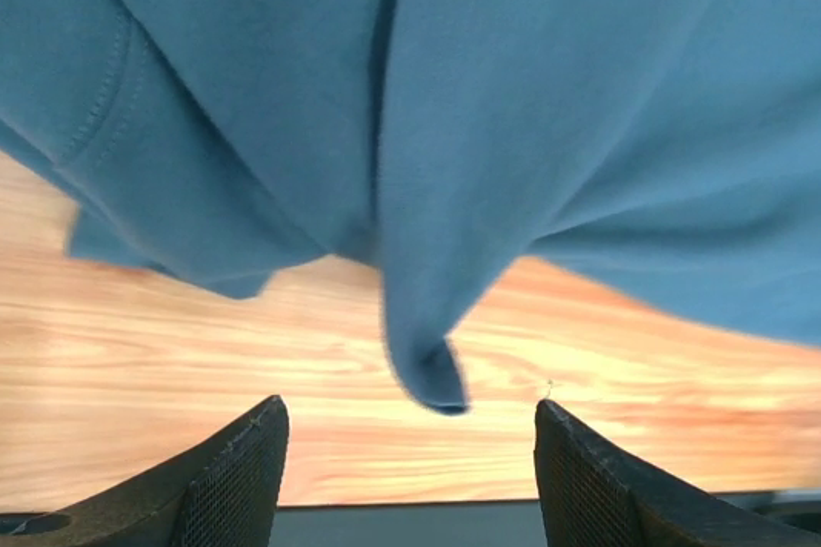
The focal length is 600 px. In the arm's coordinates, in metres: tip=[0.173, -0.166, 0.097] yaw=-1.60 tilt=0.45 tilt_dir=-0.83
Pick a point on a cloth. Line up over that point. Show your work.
Cloth: pixel (660, 126)
Going straight down, the gripper lands at: (330, 265)
Offset right in the picture ≈ 0.121 m
Offset up in the picture ≈ 0.047 m
Picture right, in the arm's axes = (cos(yaw), sin(yaw)) = (cos(-1.60), sin(-1.60)) = (-0.029, -1.000)
Picture up, in the arm's axes = (-sin(yaw), cos(yaw)) = (1.000, -0.029)
Move = offset right × picture right + offset up × picture up = 0.121 × (-0.029, -1.000) + 0.047 × (1.000, -0.029) = (0.043, -0.122) m
Goal = tip + move = (0.173, -0.166) + (0.043, -0.122) = (0.216, -0.288) m
Length of the move = √(0.043² + (-0.122)²) = 0.129 m
Lined up to begin with (within 0.02 m)? 0.129 ≥ 0.02, so no
